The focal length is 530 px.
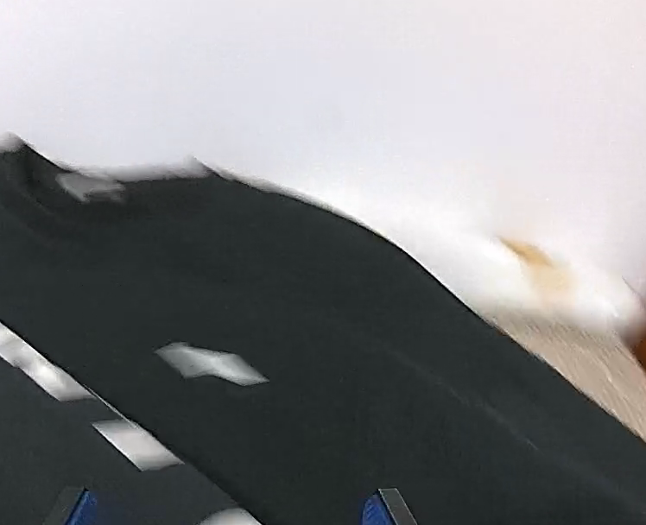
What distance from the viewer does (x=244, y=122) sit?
0.412 m

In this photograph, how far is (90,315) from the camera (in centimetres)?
32.0

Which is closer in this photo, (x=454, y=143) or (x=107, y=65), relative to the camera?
(x=107, y=65)

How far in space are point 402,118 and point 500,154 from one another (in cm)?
9.3

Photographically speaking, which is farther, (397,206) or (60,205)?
(397,206)

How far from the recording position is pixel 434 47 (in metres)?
0.397

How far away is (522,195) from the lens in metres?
0.462

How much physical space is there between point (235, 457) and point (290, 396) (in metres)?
0.055

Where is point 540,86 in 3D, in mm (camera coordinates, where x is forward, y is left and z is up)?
(416, -187, 153)

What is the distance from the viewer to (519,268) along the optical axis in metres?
0.453

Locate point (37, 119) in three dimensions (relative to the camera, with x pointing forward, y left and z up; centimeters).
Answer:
(38.5, 22.4, 12.6)

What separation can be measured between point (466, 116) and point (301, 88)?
136mm

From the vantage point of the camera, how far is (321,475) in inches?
10.07

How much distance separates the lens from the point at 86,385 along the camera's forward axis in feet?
0.901

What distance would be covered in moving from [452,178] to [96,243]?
290mm

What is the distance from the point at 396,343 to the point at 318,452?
0.112 m

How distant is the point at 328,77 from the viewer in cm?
40.2

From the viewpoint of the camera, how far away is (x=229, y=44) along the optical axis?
381 millimetres

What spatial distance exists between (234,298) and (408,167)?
0.187 metres

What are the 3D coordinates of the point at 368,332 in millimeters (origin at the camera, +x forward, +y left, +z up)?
(361, -31, -46)
